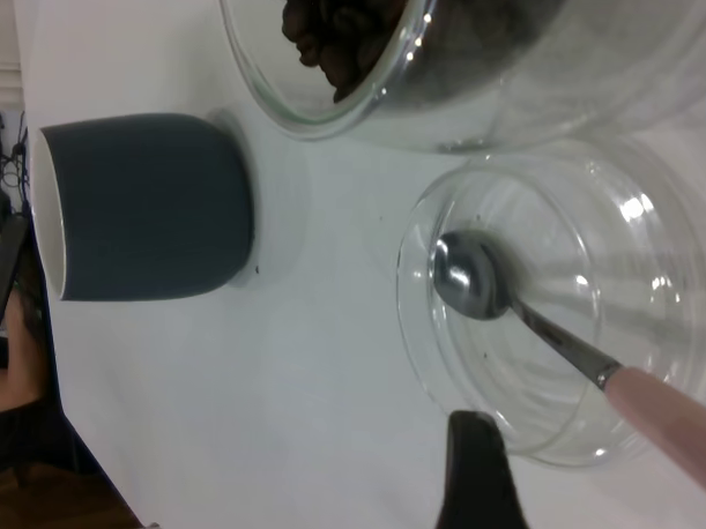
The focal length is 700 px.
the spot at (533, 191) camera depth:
19 cm
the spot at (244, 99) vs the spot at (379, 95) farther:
the spot at (244, 99)
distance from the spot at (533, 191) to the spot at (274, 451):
23 cm
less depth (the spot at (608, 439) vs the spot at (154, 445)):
the spot at (608, 439)
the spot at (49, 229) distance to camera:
35 cm
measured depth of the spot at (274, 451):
37 cm
